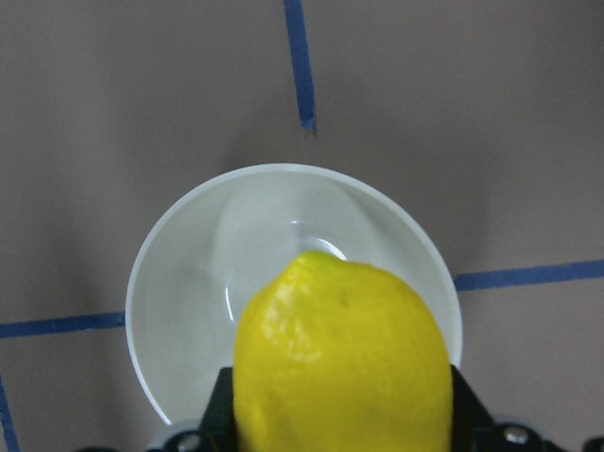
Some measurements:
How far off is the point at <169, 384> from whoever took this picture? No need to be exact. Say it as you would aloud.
Two hundred thirty-four millimetres

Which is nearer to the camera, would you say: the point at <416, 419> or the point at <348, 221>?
The point at <416, 419>

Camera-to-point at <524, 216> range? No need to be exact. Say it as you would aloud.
Two hundred fifty-four millimetres

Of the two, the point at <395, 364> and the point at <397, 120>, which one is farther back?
The point at <397, 120>

